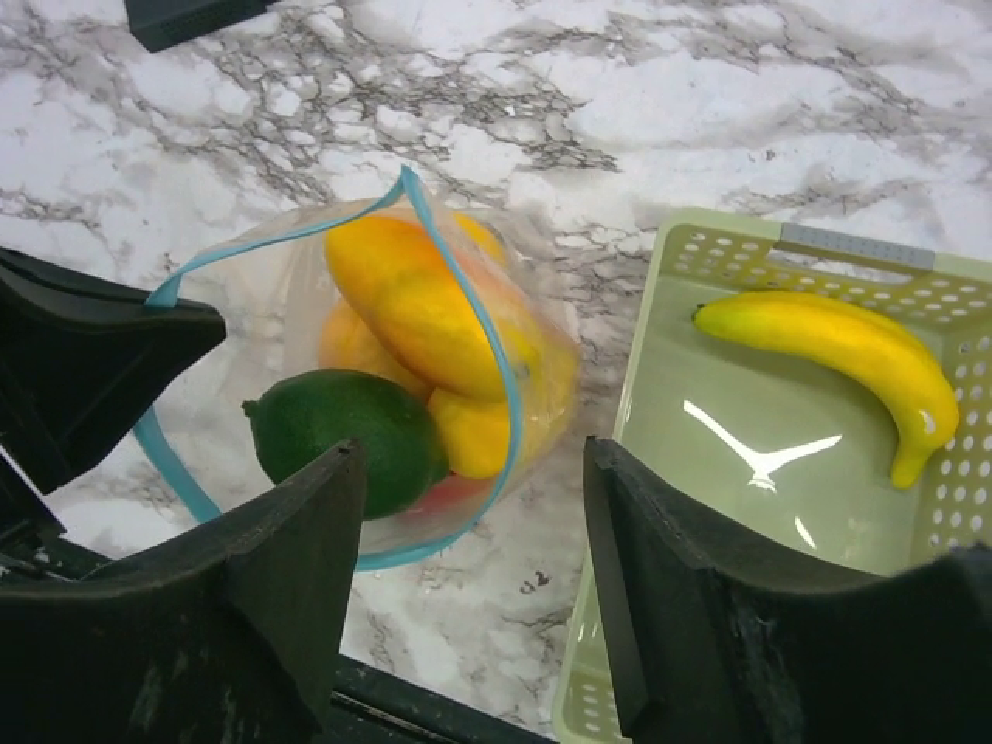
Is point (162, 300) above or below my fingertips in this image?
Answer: Point (162, 300) appears above the fingertips in the image.
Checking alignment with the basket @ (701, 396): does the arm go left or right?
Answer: Right, as far as I can tell.
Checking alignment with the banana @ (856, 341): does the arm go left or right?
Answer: Right, as far as I can tell.
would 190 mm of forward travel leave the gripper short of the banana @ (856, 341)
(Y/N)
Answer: N
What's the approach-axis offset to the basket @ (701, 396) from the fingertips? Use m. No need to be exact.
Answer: Close to 0.17 m.
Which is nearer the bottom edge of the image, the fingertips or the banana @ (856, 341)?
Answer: The fingertips are nearer the bottom of the image than the banana @ (856, 341).
